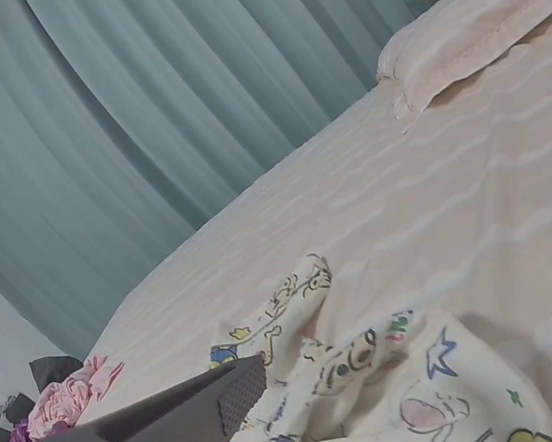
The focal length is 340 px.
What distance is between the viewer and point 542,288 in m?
0.135

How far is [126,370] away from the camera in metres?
0.685

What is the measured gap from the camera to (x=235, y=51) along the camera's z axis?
4.539ft

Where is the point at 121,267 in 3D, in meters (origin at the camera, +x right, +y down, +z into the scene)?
(-0.892, 0.262, 2.011)

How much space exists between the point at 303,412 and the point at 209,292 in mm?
454

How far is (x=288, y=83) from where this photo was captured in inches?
55.27

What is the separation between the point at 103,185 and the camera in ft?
5.854

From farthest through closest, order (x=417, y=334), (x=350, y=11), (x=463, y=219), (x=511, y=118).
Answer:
(x=350, y=11), (x=511, y=118), (x=463, y=219), (x=417, y=334)

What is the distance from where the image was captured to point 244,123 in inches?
59.47

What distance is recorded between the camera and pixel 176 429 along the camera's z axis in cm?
6.8

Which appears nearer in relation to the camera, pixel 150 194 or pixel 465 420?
pixel 465 420

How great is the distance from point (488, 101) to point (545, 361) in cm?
32.9

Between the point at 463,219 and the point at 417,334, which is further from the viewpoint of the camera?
the point at 463,219

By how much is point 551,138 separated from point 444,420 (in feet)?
0.753

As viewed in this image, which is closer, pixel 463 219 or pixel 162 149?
pixel 463 219

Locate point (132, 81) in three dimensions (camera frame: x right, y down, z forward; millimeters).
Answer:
(-681, -592, 1513)

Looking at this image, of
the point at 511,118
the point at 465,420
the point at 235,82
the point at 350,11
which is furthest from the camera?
the point at 235,82

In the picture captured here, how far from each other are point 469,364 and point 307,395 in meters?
0.087

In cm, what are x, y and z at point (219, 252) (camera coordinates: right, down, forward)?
(-12.6, 6.9, 78.6)

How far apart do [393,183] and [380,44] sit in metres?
1.195

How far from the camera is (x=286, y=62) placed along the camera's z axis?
136.7cm

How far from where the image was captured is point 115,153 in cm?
168.7

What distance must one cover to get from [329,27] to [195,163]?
849mm
